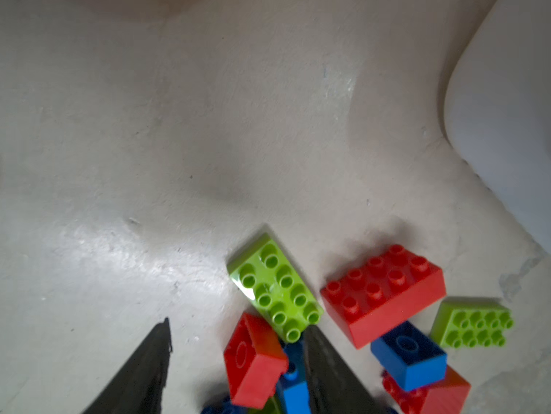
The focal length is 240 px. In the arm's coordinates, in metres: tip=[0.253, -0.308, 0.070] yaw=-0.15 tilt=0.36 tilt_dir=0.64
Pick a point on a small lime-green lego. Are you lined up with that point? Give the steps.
Small lime-green lego: pixel (264, 275)
Where the gripper would land: (217, 271)
Error right in the image ≈ 0.026 m
Error up in the image ≈ 0.000 m
Image right, in the arm's axes = (cos(yaw), sin(yaw)) = (cos(-0.15), sin(-0.15)) = (0.989, -0.149)
Image up, in the arm's axes = (-sin(yaw), cos(yaw)) = (0.149, 0.989)
Move = error right × image right + error up × image up = 0.026 × (0.989, -0.149) + 0.000 × (0.149, 0.989) = (0.026, -0.004) m
New position = tip + move = (0.253, -0.308) + (0.026, -0.004) = (0.279, -0.312) m
Length of the move = √(0.026² + (-0.004)²) = 0.026 m
Lined up (within 0.02 m)? 0.026 ≥ 0.02, so no
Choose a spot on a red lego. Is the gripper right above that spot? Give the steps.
Red lego: pixel (385, 291)
Where the gripper would land: (217, 271)
Error right in the image ≈ 0.098 m
Error up in the image ≈ -0.012 m
Image right, in the arm's axes = (cos(yaw), sin(yaw)) = (cos(-0.15), sin(-0.15)) = (0.989, -0.149)
Image up, in the arm's axes = (-sin(yaw), cos(yaw)) = (0.149, 0.989)
Move = error right × image right + error up × image up = 0.098 × (0.989, -0.149) + (-0.012) × (0.149, 0.989) = (0.095, -0.026) m
New position = tip + move = (0.253, -0.308) + (0.095, -0.026) = (0.348, -0.334) m
Length of the move = √(0.095² + (-0.026)²) = 0.098 m
Lined up (within 0.02 m)? 0.098 ≥ 0.02, so no
